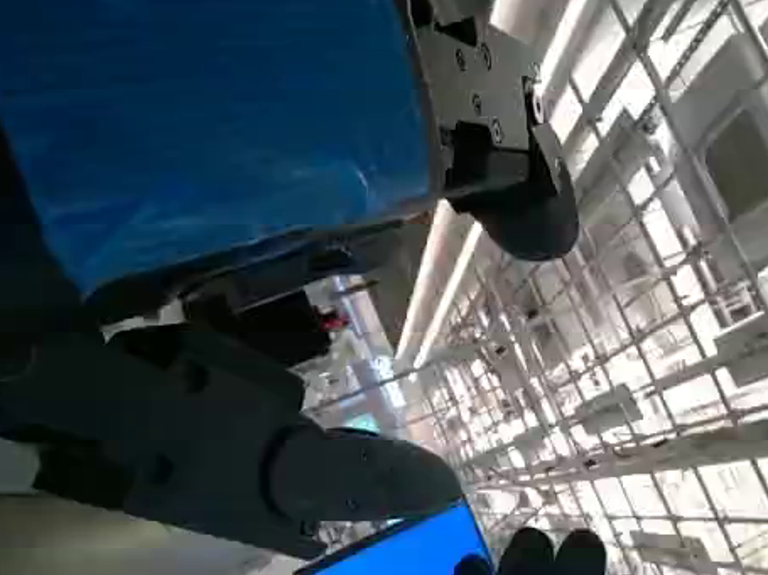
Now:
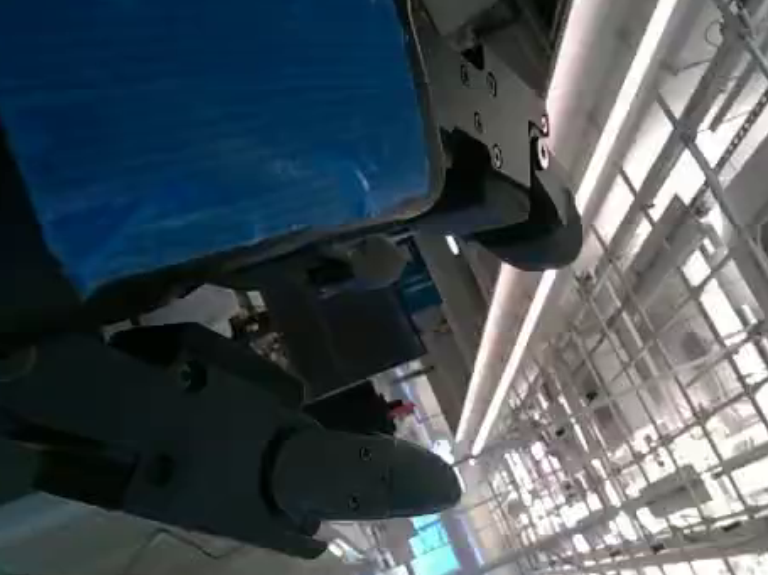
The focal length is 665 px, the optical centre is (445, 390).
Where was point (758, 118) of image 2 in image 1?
[711, 30]
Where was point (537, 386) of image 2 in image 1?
[478, 304]
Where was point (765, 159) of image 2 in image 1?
[715, 74]
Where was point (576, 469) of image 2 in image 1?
[514, 387]
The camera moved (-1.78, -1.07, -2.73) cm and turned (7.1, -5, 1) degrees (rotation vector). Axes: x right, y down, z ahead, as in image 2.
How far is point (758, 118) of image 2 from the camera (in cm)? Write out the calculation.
Same point in image 1: (711, 30)
Lens distortion: small
With the camera's turn undone = (711, 30) rotated by (-7.1, 5, -1) degrees = (757, 114)
Shift in y = 114 − 118 = -4 px, too small to triangulate
Depth ≈ 273.5 cm
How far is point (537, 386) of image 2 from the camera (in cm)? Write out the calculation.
Same point in image 1: (478, 304)
Lens distortion: small
With the camera's turn undone = (478, 304) rotated by (-7.1, 5, -1) degrees = (535, 386)
Shift in x = 535 − 537 = -2 px, too small to triangulate
Depth ≈ 581.1 cm
